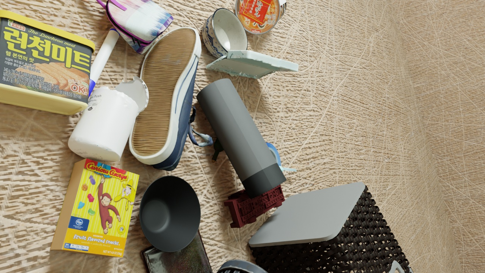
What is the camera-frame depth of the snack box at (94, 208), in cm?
51.7
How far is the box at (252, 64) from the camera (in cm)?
81.3
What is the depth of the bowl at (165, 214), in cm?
59.1
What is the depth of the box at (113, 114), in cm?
54.9
